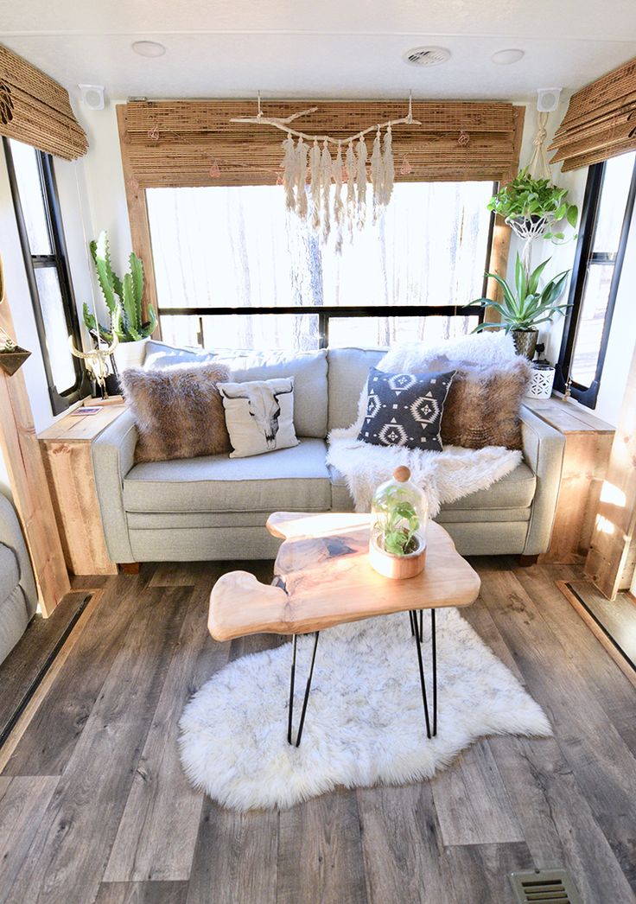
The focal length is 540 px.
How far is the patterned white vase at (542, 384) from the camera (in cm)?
282.0
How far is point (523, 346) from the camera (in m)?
2.938
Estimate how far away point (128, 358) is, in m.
2.873
